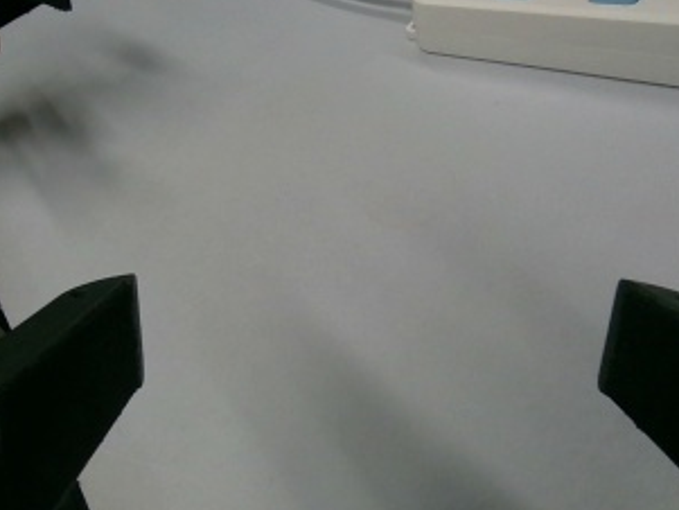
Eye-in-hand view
Give me the depth of point (574, 177). Answer in cm. Number only.
19.3
Say the depth of the point at (610, 28). Answer in cm. Number only.
20.2
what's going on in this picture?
a gripper's two dark fingers are open over a mostly bare light grey surface, with part of a white plastic object at the top right.
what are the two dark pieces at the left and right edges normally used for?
they're gripper fingers, used for grasping and holding things.
Please determine how far apart the point at (610, 28) and point (116, 77) are. Answer in cm. Number only.
30.3
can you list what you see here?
two dark gripper fingers, a light grey surface, part of a white plastic object with a bit of blue on it, and what looks like a pale cord.
